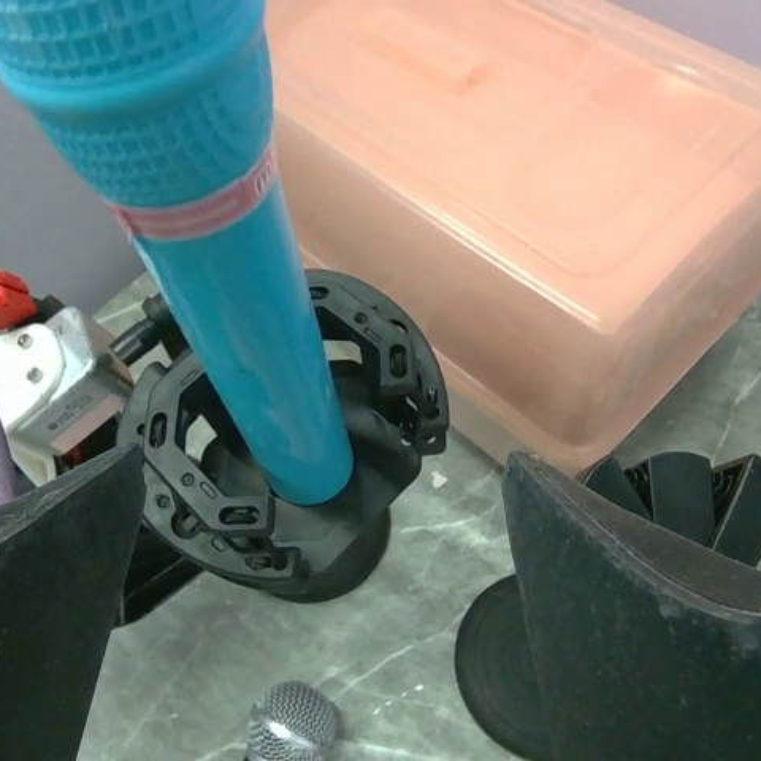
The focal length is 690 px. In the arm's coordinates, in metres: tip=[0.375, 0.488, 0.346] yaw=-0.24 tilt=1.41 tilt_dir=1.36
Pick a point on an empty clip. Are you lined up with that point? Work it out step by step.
Empty clip: pixel (685, 492)
Going straight down, the gripper lands at: (424, 674)
Gap right in the picture ≈ 0.087 m
Gap up in the picture ≈ 0.005 m
Picture right, in the arm's axes = (cos(yaw), sin(yaw)) = (cos(-0.24), sin(-0.24)) = (0.971, -0.238)
Picture up, in the arm's axes = (-sin(yaw), cos(yaw)) = (0.238, 0.971)
Move = gap right · picture right + gap up · picture up = 0.087 · (0.971, -0.238) + 0.005 · (0.238, 0.971) = (0.086, -0.016) m
Target = tip + move = (0.375, 0.488) + (0.086, -0.016) = (0.461, 0.472) m
Length of the move = √(0.086² + (-0.016)²) = 0.087 m
Lined up (within 0.02 m)? 0.087 ≥ 0.02, so no
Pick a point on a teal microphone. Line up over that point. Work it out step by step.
Teal microphone: pixel (202, 238)
Going straight down, the gripper lands at: (424, 674)
Gap right in the picture ≈ -0.019 m
Gap up in the picture ≈ 0.036 m
Picture right, in the arm's axes = (cos(yaw), sin(yaw)) = (cos(-0.24), sin(-0.24)) = (0.971, -0.238)
Picture up, in the arm's axes = (-sin(yaw), cos(yaw)) = (0.238, 0.971)
Move = gap right · picture right + gap up · picture up = -0.019 · (0.971, -0.238) + 0.036 · (0.238, 0.971) = (-0.010, 0.039) m
Target = tip + move = (0.375, 0.488) + (-0.010, 0.039) = (0.365, 0.527) m
Length of the move = √((-0.010)² + 0.039²) = 0.040 m
Lined up to begin with (within 0.02 m)? 0.040 ≥ 0.02, so no
